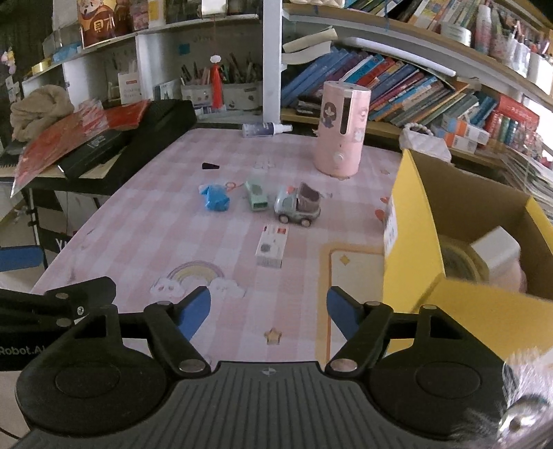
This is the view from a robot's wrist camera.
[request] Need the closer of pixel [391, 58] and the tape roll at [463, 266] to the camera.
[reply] The tape roll at [463, 266]
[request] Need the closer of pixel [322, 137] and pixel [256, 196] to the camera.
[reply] Pixel [256, 196]
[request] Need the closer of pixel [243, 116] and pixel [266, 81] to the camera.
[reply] Pixel [266, 81]
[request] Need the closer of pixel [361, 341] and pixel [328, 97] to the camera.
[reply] Pixel [361, 341]
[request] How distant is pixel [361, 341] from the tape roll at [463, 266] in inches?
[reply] About 8.1 in
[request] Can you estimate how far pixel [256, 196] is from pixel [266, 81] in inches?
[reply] About 13.6 in
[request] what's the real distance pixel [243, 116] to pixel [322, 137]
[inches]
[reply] About 14.2 in
